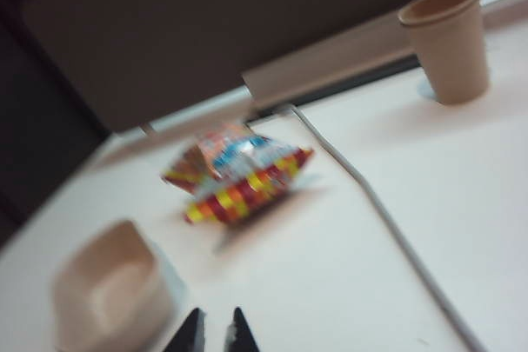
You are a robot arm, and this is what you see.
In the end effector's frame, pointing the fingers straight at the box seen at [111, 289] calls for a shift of 16.3 centimeters to the left and 28.7 centimeters down.
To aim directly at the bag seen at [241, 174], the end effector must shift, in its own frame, down.
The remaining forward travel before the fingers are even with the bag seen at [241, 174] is 26.9 centimeters.
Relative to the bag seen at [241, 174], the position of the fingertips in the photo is lower.
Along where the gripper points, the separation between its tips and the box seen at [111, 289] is 25.2 centimeters.
